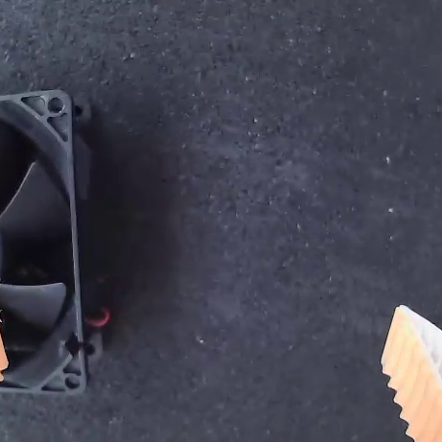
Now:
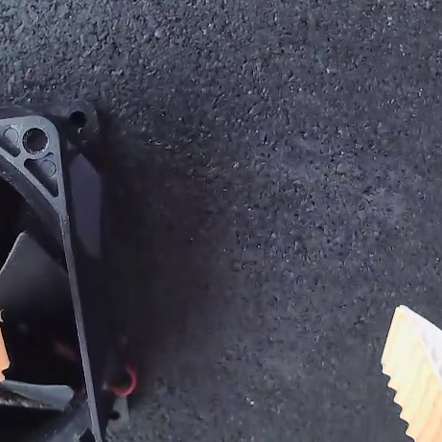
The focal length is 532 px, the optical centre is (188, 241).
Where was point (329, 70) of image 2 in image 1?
[247, 78]
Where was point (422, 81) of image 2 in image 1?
[316, 82]
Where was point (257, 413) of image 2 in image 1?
[206, 352]
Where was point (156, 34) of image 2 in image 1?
[131, 56]
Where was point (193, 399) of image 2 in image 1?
[152, 337]
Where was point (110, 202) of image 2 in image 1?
[94, 173]
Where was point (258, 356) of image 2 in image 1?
[204, 296]
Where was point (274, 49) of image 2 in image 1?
[209, 65]
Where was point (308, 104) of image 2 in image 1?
[233, 101]
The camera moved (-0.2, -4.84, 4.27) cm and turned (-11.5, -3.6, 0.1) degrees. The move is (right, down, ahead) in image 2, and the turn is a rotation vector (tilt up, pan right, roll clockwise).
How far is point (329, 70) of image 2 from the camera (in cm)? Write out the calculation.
In image 1: (247, 78)
Lens distortion: too large to triangulate
Depth ≈ 11.2 cm
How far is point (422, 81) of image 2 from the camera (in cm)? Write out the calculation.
In image 1: (316, 82)
Lens distortion: too large to triangulate
Depth ≈ 11.0 cm
